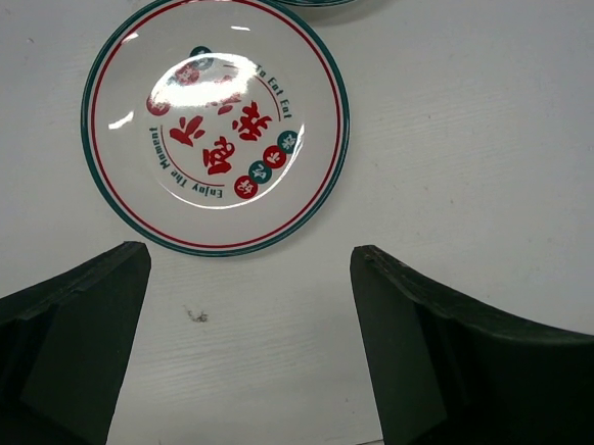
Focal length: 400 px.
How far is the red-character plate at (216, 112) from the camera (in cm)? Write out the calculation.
Real size ≈ 19.7 cm
Edges: (82, 122), (348, 122)
Size in pixels = 348 - 82 = 266 px
Depth = focal length · real size / size in pixels = 400 · 19.7 / 266 = 29.6 cm
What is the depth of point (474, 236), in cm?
33.8
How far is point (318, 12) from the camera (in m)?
0.326
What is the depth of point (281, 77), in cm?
31.2
